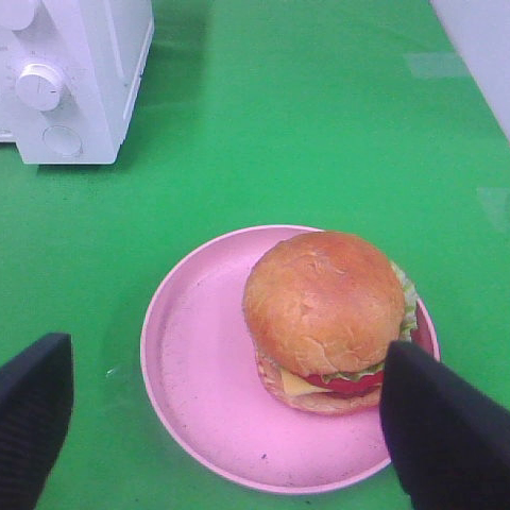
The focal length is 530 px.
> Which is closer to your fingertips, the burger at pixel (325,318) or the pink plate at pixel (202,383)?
burger
